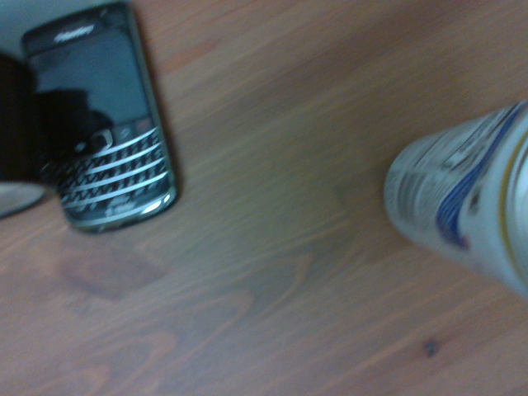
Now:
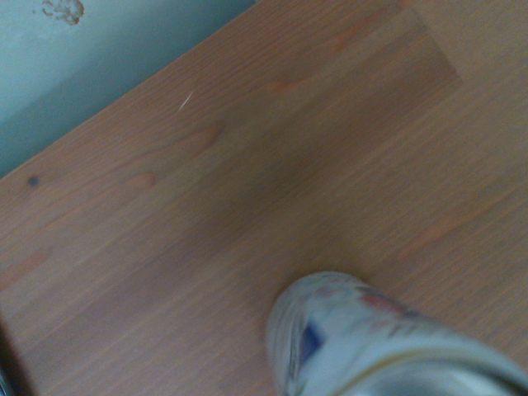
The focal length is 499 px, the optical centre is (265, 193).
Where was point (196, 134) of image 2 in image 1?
out of view
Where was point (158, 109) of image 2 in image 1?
out of view
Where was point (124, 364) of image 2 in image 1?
[249, 162]
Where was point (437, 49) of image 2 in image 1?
out of view
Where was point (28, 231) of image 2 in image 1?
[181, 35]
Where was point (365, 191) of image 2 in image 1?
[487, 37]
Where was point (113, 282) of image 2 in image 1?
[247, 90]
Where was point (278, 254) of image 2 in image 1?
[396, 85]
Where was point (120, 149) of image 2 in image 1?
out of view
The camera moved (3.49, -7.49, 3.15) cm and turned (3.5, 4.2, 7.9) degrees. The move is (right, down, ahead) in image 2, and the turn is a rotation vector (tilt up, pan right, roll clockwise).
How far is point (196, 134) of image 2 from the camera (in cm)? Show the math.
Match in image 1: out of view, so can't triangulate
Estimated depth ≈ 23.3 cm
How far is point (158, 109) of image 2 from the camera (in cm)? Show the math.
Match in image 1: out of view, so can't triangulate
Estimated depth ≈ 23.3 cm
